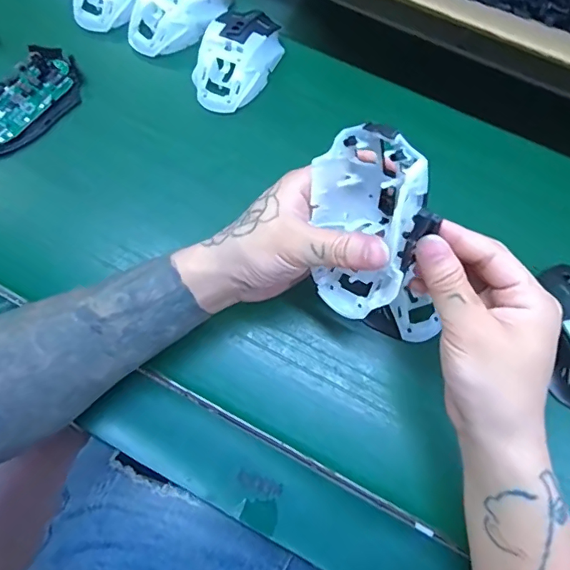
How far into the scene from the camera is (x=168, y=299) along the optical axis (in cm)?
30.1

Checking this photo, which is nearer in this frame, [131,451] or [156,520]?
[131,451]

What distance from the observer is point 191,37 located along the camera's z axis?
1.412 ft

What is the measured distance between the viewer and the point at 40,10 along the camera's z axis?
45.5cm

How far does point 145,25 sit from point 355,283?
0.345 m

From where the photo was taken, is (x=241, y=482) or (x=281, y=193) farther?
(x=241, y=482)

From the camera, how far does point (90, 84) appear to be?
43.6 cm

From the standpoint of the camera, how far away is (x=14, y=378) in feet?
0.974

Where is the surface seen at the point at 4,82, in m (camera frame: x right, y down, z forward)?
(-0.252, -0.186, 0.422)

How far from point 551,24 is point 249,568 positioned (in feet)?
1.856

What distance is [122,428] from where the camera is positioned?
1.176ft

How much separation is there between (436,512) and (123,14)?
0.510m

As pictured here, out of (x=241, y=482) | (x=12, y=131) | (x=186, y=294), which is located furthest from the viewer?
(x=12, y=131)

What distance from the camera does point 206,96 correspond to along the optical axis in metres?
0.416

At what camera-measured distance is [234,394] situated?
0.358 m

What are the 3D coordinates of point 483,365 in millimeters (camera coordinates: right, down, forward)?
(102, 40, 235)

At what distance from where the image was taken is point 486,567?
0.867 ft

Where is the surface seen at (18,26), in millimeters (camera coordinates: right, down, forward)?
(-260, -256, 450)

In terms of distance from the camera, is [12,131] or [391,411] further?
[12,131]

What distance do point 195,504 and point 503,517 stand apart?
1.039ft

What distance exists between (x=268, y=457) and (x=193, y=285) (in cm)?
14.0

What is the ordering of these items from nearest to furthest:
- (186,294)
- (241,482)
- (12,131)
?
(186,294)
(241,482)
(12,131)

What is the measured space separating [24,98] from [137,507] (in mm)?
392
